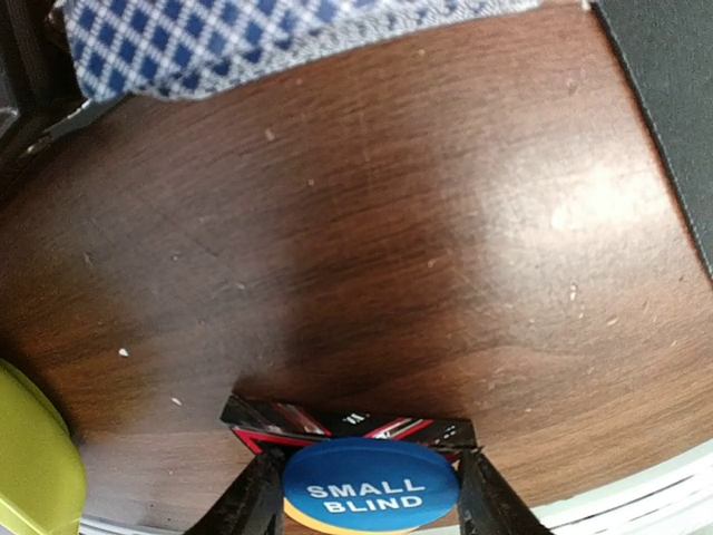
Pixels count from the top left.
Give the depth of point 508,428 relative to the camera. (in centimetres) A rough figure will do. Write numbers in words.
Ten centimetres
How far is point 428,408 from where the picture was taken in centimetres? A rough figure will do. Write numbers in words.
Ten centimetres
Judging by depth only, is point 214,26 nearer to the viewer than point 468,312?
Yes
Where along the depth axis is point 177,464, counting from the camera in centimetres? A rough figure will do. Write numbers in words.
Twelve centimetres
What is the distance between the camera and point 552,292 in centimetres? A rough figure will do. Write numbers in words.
Eight centimetres
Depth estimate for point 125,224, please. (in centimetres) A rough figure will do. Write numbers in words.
Seven centimetres
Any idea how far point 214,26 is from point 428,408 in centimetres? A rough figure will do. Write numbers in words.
Nine centimetres
